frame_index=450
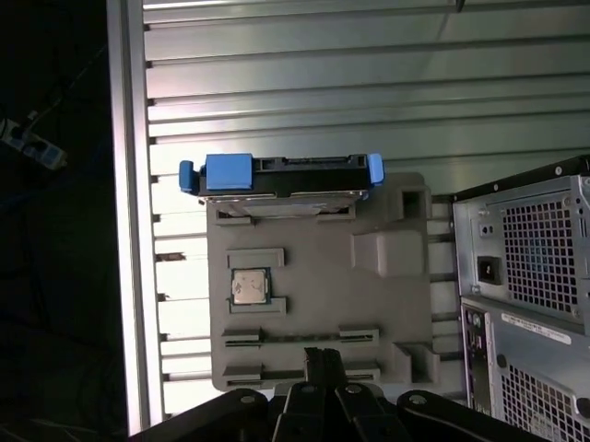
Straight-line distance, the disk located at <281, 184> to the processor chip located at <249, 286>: 6.4 in.
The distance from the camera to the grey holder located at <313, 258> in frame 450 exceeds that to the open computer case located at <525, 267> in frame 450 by 3.3 in.
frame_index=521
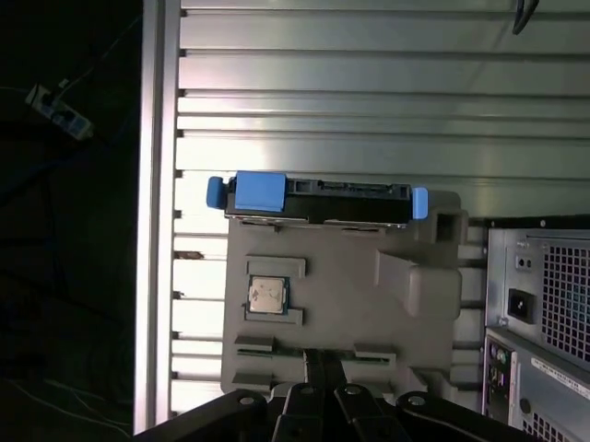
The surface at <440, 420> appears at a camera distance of 3.8 in.
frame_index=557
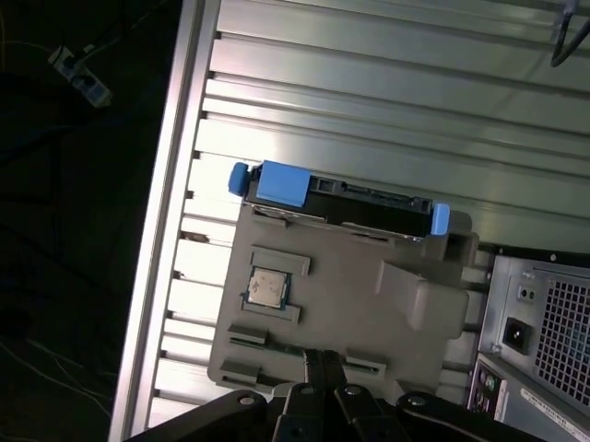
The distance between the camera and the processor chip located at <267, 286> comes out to 13.4 in.
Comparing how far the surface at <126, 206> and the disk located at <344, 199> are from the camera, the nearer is the disk located at <344, 199>.
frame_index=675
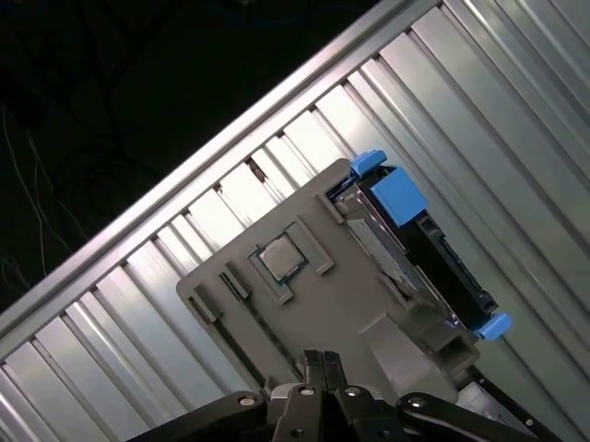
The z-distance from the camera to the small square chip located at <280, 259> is 13.3 in.
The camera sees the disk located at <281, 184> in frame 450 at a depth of 8.4 in.
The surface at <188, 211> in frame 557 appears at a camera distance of 14.1 in.
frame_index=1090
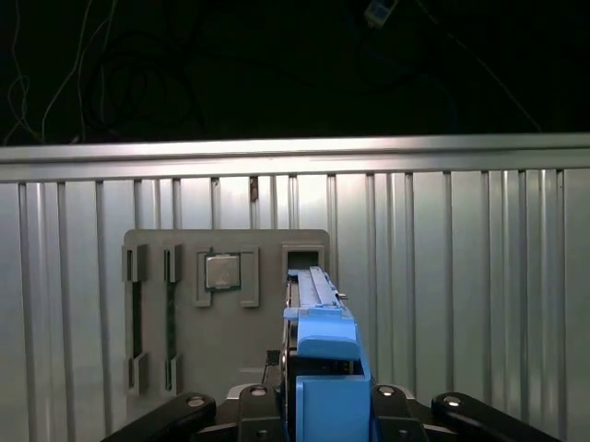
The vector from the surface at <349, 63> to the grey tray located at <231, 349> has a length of 39.6 in.
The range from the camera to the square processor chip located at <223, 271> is 14.2 in.
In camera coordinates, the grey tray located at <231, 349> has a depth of 14.6 in.
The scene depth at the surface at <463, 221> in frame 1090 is 14.9 in.
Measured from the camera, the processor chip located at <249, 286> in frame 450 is 13.8 in away.
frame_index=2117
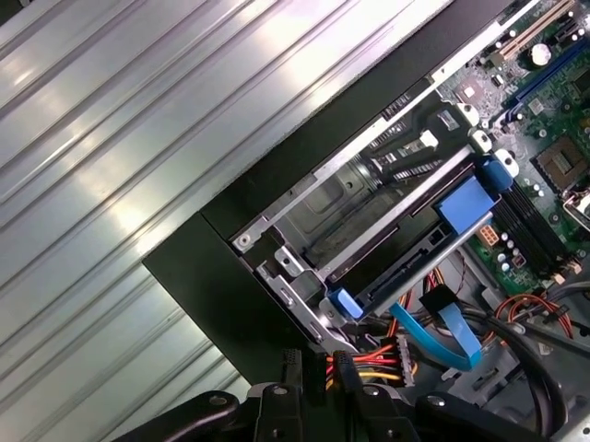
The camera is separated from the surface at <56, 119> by 12.8 in.
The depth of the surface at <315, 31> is 13.4 in.
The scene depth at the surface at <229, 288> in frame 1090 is 14.5 in.
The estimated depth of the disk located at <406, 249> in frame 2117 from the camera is 7.7 in.
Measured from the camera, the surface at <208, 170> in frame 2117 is 13.3 in away.
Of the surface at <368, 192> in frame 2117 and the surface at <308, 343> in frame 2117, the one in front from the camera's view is the surface at <308, 343> in frame 2117.
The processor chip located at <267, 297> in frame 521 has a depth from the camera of 13.3 in.
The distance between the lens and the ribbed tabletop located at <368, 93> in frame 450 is 14.7 in.
